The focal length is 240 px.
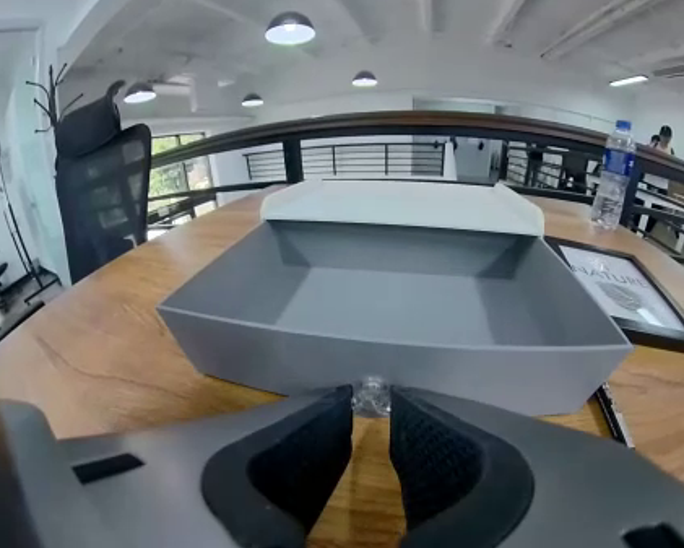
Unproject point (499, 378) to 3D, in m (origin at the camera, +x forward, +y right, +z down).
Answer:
(0.103, 0.078, 0.054)

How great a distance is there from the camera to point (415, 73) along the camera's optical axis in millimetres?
4410

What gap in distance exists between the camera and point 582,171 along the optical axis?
2318 mm

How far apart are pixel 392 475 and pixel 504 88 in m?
6.616

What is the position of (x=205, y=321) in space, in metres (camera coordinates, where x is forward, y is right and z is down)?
(0.133, -0.078, 0.027)

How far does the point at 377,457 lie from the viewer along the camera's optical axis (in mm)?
102

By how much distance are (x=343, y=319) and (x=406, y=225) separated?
3.63 inches

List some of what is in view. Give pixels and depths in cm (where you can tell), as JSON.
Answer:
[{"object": "drawer", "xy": [390, 308], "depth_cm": 19.0}, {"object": "small clear knob", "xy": [369, 394]}]

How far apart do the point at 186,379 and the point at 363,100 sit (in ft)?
21.658

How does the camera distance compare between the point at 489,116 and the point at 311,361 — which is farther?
the point at 489,116

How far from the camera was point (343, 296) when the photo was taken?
209 millimetres

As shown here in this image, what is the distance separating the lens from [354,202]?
9.28 inches

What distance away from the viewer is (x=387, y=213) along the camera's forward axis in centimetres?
20.3

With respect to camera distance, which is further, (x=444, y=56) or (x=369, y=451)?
(x=444, y=56)

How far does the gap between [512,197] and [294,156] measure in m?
0.852

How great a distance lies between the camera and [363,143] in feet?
18.869

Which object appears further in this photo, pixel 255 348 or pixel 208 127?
pixel 208 127

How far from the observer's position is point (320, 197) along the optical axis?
0.261 metres
